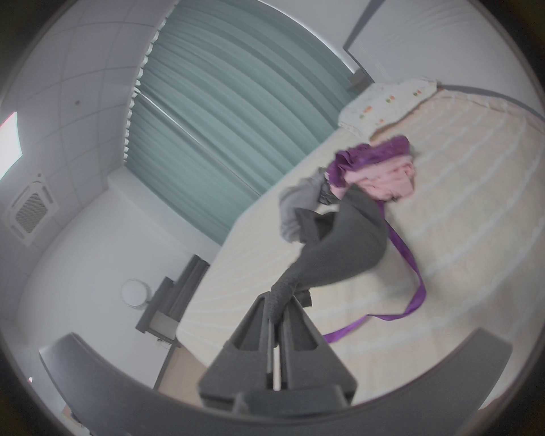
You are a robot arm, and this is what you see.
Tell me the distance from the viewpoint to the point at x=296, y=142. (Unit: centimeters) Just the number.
143.4
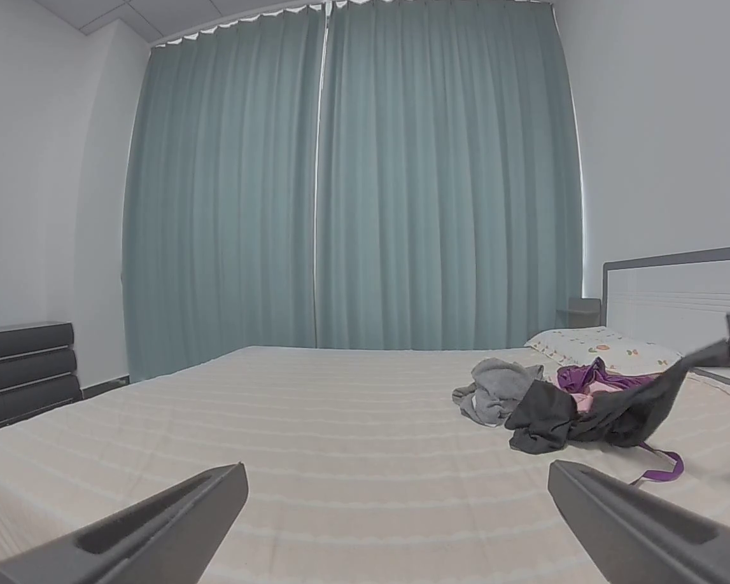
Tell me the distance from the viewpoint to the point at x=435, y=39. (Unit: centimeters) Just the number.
192.7
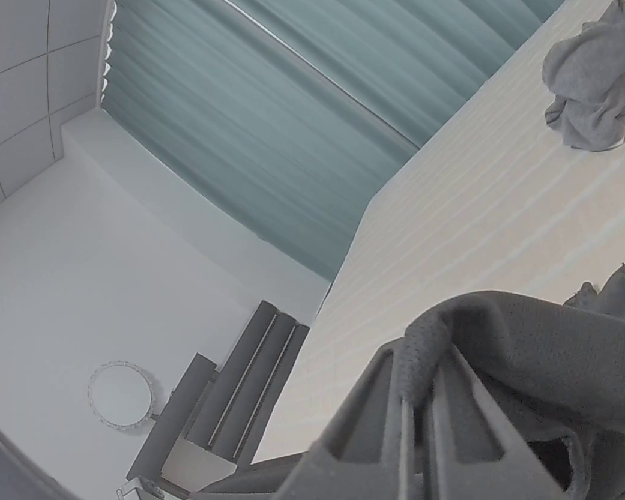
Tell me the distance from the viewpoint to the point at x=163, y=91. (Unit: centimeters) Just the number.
222.6
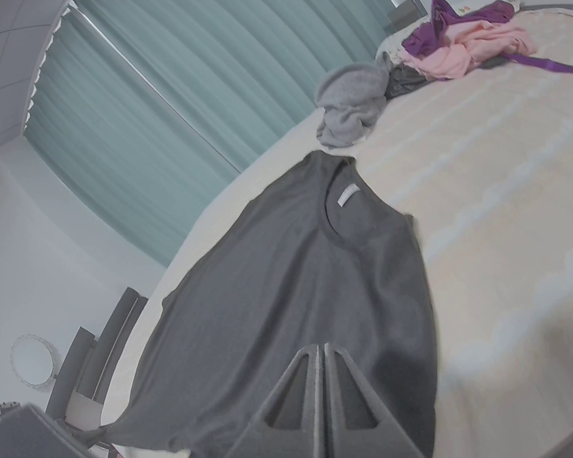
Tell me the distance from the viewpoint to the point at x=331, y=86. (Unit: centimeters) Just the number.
38.7
